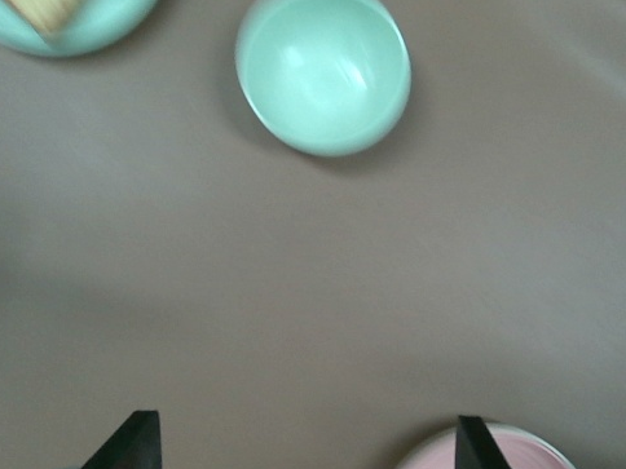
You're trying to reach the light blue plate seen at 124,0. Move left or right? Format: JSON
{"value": "left"}
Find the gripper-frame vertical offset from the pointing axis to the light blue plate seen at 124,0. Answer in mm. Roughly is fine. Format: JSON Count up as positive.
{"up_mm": 255}
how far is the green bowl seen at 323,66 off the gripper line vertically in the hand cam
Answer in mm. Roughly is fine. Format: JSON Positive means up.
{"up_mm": 200}
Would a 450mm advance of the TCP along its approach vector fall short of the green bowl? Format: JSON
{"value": false}
